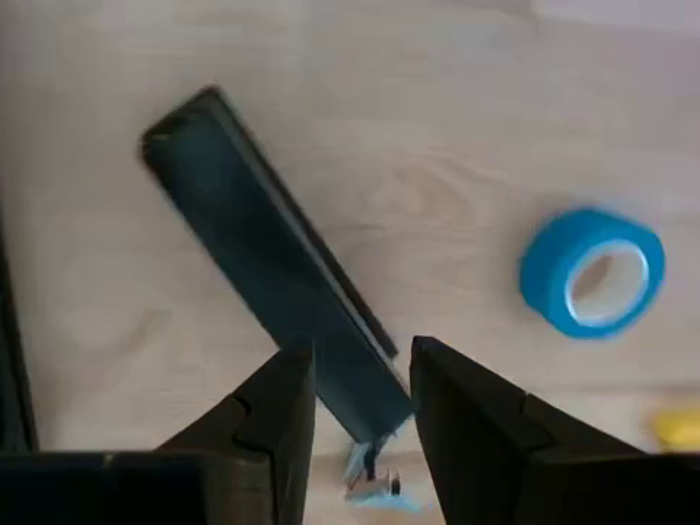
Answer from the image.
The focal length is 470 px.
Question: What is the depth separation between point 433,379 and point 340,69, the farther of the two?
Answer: 10.3 centimetres.

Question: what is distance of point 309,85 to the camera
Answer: 19.3 centimetres.

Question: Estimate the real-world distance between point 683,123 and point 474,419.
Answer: 22.3 centimetres.

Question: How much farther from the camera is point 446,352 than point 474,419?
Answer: 2.3 centimetres.

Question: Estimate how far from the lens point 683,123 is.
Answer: 22.7 centimetres.

